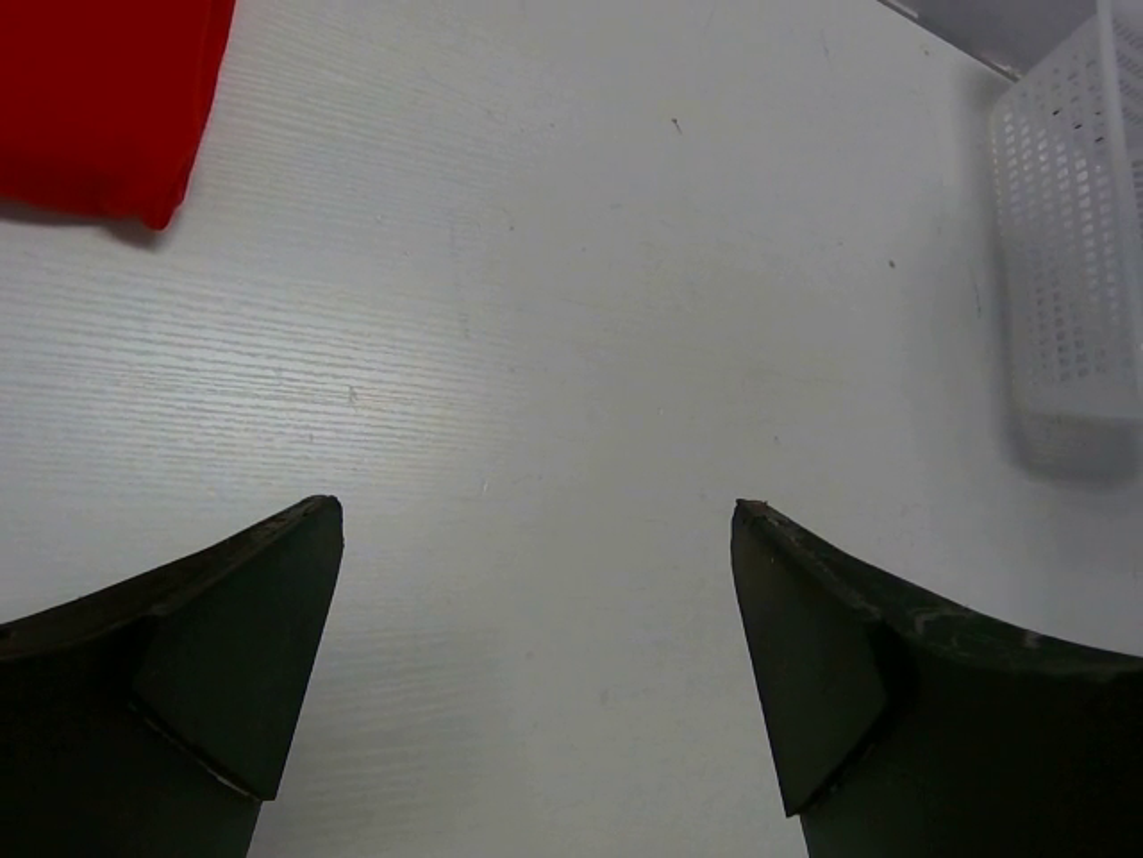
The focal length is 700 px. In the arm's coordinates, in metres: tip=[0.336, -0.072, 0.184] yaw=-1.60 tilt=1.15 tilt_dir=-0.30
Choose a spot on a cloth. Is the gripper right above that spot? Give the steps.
Cloth: at (109, 81)
Where the gripper would land: (334, 540)
Error right in the picture ≈ -0.098 m
Error up in the picture ≈ 0.157 m
Picture right, in the arm's axes = (cos(yaw), sin(yaw)) = (cos(-1.60), sin(-1.60)) = (-0.029, -1.000)
Picture up, in the arm's axes = (-sin(yaw), cos(yaw)) = (1.000, -0.029)
Move = error right × picture right + error up × picture up = -0.098 × (-0.029, -1.000) + 0.157 × (1.000, -0.029) = (0.160, 0.093) m
Target = tip + move = (0.336, -0.072) + (0.160, 0.093) = (0.496, 0.021) m
Length of the move = √(0.160² + 0.093²) = 0.185 m
Lined up (within 0.02 m)? 0.185 ≥ 0.02, so no
